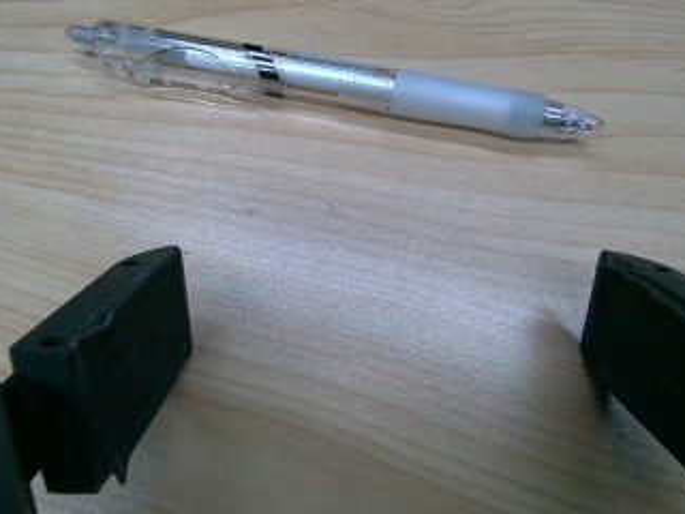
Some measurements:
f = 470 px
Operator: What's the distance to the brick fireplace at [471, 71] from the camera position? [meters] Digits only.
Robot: Not in this picture.
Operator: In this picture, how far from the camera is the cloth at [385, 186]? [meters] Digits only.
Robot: Not in the image.
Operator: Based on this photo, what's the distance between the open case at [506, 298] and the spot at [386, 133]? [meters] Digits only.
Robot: No open case in this image.
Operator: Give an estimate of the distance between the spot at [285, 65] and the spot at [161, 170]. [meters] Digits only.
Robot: 0.043
